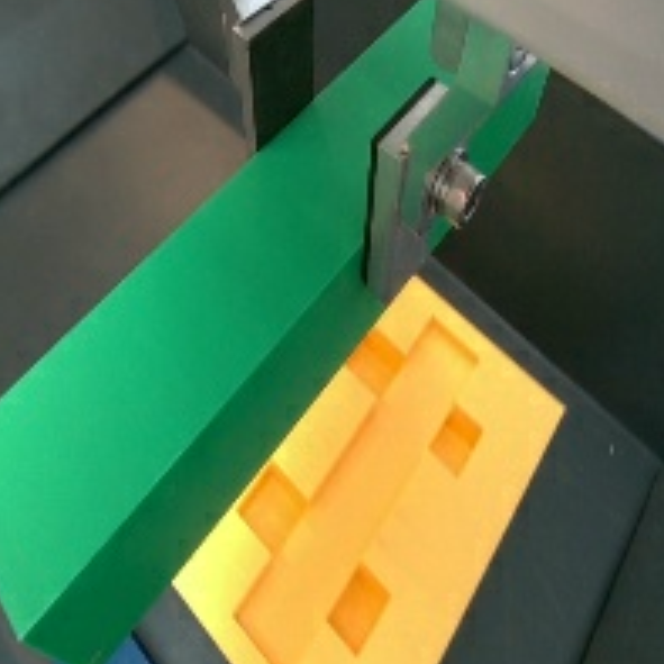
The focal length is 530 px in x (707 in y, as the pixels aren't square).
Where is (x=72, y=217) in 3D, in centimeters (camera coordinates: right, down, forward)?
(-23.5, -7.8, 46.1)

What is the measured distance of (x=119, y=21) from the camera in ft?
1.685

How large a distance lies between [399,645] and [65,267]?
1.144ft

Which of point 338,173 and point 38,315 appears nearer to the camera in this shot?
point 338,173

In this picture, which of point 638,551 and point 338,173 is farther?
point 638,551

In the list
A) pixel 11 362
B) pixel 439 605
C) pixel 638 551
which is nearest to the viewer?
pixel 439 605

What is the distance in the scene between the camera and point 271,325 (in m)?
0.118

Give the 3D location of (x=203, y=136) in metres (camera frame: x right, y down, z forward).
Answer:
(-0.127, -0.145, 0.510)

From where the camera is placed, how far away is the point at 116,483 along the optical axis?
4.00 inches

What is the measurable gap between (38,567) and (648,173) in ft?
1.080

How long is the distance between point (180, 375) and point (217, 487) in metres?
0.024

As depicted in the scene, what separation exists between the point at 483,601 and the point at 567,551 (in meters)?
0.070

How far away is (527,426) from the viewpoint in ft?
1.161

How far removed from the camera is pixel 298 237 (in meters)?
0.130

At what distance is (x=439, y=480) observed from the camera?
0.335 m

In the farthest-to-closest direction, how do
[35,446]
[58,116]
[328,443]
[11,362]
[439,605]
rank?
1. [58,116]
2. [11,362]
3. [328,443]
4. [439,605]
5. [35,446]

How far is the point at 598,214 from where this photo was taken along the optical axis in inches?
13.31

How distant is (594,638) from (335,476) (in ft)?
0.610

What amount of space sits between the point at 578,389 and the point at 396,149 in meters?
0.375

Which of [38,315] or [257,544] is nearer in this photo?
[257,544]

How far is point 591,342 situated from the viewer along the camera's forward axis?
1.307 feet

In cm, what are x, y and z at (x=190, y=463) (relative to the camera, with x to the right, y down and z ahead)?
(-3.0, 2.1, 10.9)

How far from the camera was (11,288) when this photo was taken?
0.427 m
